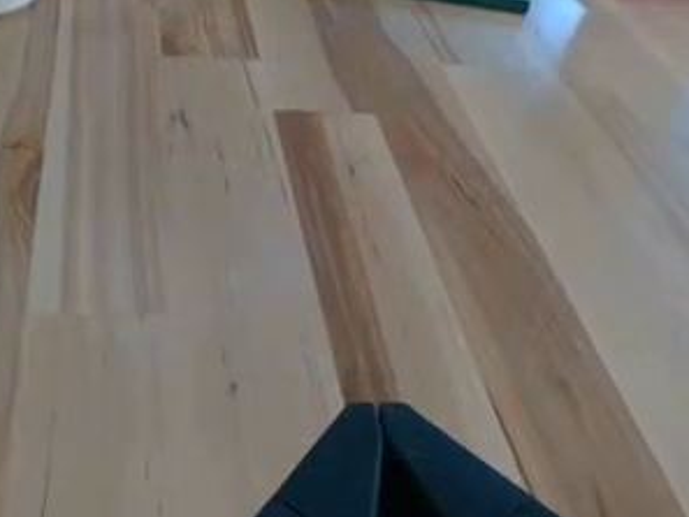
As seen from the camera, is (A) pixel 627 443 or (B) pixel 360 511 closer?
(B) pixel 360 511

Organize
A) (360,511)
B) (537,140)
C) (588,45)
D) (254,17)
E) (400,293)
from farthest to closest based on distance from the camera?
1. (588,45)
2. (254,17)
3. (537,140)
4. (400,293)
5. (360,511)

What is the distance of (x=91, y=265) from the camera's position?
0.231m

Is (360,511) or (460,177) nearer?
(360,511)

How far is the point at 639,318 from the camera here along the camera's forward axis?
262 millimetres

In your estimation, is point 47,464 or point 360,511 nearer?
point 360,511

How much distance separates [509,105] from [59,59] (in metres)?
0.200

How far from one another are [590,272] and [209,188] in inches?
5.52

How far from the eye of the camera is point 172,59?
330 mm

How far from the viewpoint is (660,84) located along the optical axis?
40.2 centimetres

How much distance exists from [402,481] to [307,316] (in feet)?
0.497

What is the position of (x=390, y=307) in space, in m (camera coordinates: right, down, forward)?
(0.015, 0.016, 0.243)

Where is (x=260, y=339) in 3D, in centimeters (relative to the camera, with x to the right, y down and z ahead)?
(-2.5, 2.4, 22.2)

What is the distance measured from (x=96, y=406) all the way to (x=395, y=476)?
132mm

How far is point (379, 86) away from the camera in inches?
13.64

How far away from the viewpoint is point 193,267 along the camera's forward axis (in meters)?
0.239

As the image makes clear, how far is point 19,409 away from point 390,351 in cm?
10.6

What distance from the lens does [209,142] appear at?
29.1 cm

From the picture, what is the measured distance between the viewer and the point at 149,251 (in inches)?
9.47

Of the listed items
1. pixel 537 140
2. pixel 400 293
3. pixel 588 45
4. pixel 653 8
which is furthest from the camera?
pixel 653 8

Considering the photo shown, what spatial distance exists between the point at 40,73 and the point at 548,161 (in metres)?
0.213

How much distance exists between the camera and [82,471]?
0.590 feet

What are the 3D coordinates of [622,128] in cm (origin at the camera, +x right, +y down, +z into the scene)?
(12.9, -6.0, 35.9)
